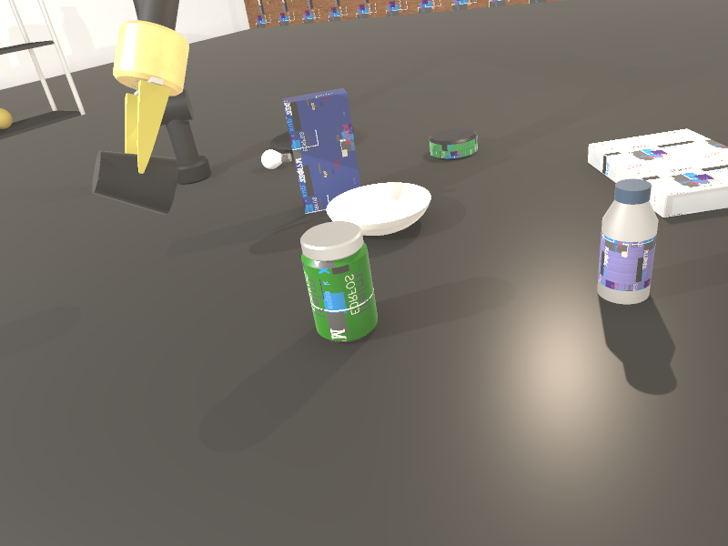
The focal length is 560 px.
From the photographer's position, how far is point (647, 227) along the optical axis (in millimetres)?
510

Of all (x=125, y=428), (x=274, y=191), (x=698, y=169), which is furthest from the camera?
(x=274, y=191)

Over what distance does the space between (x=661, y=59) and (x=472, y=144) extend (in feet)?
2.653

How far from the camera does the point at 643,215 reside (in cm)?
50.9

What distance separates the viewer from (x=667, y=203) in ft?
2.256

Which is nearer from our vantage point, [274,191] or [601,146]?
[601,146]

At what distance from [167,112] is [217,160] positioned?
0.626 feet

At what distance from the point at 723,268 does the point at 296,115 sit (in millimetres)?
558

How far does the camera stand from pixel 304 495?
1.321 ft

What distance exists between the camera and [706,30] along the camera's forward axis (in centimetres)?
170.6

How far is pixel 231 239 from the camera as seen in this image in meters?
0.821

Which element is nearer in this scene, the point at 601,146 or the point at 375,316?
the point at 375,316

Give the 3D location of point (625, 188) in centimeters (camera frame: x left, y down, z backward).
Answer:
(-23.7, -7.6, -50.8)

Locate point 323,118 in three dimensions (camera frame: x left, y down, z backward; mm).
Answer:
(58, -220, -802)

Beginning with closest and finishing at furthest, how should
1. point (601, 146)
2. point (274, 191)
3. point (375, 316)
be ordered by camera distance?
point (375, 316), point (601, 146), point (274, 191)

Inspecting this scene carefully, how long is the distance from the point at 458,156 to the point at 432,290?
43.4 centimetres

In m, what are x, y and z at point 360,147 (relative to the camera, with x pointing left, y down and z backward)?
(0.006, -0.253, -1.135)

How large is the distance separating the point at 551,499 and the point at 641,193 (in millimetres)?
284

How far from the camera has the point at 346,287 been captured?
1.714 feet

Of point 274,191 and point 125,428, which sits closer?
point 125,428

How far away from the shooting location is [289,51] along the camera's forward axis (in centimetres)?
269.6

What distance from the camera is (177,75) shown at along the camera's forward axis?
65.5 cm

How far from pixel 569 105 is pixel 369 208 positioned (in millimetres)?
623
